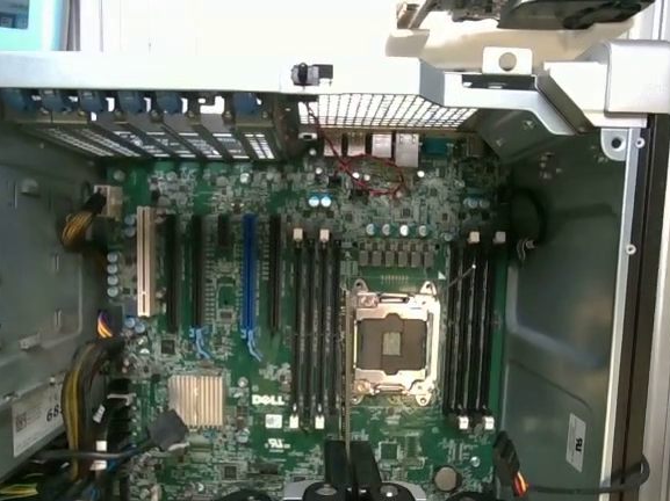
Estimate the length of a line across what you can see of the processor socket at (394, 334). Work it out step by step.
True span ≈ 8.2 cm
Endpoints: (393, 393), (396, 294)
Apparent span = √((396 - 393)² + (393 - 294)²) = 99 px
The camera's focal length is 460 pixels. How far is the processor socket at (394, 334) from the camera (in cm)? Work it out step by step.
Distance = focal length × true span / apparent span = 460 × 8.2 / 99 = 38.1 cm
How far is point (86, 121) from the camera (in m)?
0.26
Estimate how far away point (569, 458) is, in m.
0.27
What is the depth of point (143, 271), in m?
0.36
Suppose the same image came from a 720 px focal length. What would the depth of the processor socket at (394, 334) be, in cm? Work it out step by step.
Distance = focal length × true span / apparent span = 720 × 8.2 / 99 = 59.6 cm
